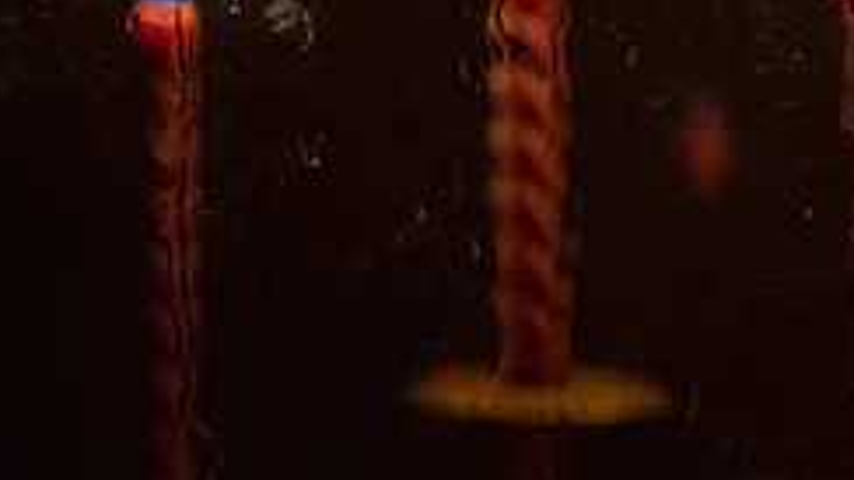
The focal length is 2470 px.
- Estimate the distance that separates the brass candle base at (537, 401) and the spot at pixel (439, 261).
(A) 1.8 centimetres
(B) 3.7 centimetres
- B
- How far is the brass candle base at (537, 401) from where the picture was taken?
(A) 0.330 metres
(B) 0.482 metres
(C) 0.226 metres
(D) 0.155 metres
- A
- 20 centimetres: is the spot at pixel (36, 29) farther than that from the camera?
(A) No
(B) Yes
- B
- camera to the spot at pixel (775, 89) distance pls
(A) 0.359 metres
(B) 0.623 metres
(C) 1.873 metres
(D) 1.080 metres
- A
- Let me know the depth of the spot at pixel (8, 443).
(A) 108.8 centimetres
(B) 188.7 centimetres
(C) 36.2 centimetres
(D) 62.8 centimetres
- C
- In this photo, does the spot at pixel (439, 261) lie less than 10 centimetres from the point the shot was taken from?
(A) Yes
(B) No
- B
